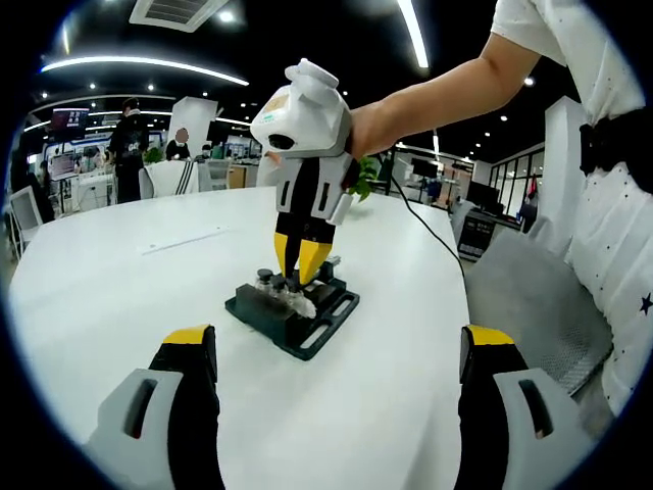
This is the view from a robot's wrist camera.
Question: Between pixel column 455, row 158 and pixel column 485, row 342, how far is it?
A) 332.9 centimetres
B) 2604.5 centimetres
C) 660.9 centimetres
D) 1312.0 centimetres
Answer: C

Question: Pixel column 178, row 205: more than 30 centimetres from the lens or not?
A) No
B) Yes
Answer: B

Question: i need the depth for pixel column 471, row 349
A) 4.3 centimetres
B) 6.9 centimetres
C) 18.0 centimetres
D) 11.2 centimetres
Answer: B

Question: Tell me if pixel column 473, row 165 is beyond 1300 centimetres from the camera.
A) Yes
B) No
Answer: B

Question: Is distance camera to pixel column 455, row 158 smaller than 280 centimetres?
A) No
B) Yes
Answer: A

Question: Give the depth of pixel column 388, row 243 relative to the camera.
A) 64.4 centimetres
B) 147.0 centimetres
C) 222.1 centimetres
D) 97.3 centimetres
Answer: A

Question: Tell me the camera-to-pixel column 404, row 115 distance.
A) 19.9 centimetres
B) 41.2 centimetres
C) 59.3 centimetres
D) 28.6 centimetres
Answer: A

